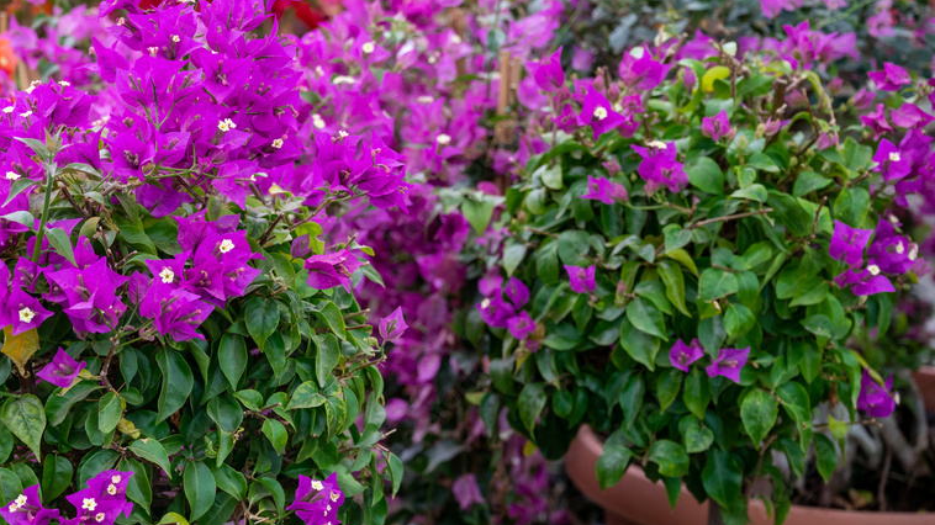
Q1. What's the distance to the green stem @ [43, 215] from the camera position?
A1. 3ft

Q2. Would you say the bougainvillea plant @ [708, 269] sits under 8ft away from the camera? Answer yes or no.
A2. yes

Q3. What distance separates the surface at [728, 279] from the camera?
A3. 4ft

